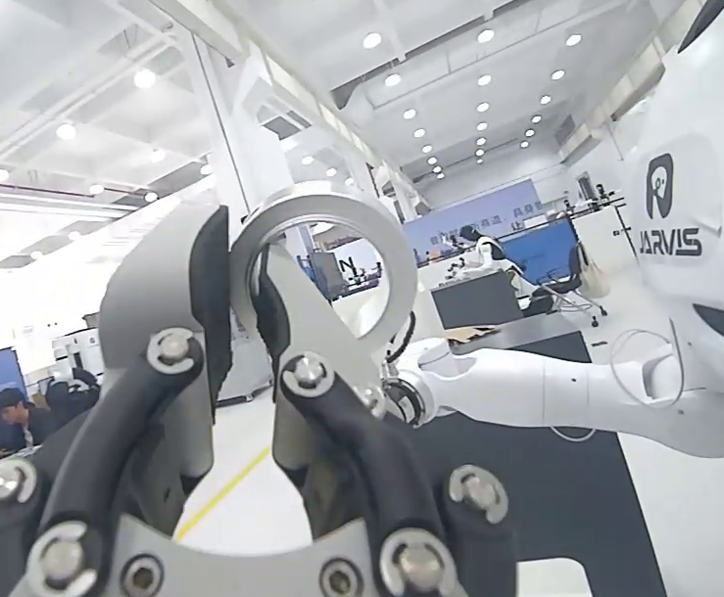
> How much further from the camera does pixel (98, 147) appear to be than pixel (0, 98)?
about 2.05 meters
> From where the camera stands, is pixel (477, 285) or pixel (473, 203) closer?
pixel (477, 285)
> How far off is pixel (713, 502) from whoever took this picture?
about 2.04 meters
